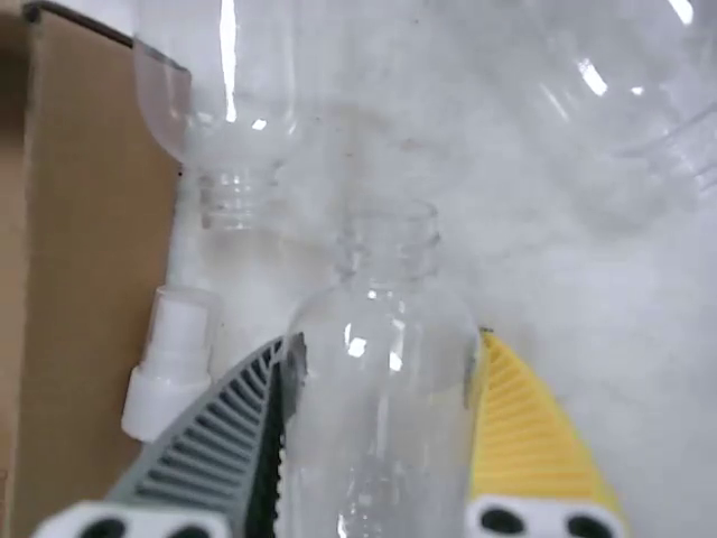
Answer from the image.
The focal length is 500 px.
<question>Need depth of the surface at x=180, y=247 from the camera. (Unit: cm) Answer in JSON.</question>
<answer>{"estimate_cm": 16.5}</answer>
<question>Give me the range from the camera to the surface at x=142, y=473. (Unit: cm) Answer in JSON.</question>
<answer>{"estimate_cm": 10.3}</answer>
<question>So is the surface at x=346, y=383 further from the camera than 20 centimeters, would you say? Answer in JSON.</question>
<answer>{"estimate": false}</answer>
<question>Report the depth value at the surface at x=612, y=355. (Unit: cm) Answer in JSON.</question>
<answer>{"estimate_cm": 13.7}</answer>
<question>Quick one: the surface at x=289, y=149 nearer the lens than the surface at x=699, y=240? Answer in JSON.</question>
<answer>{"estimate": false}</answer>
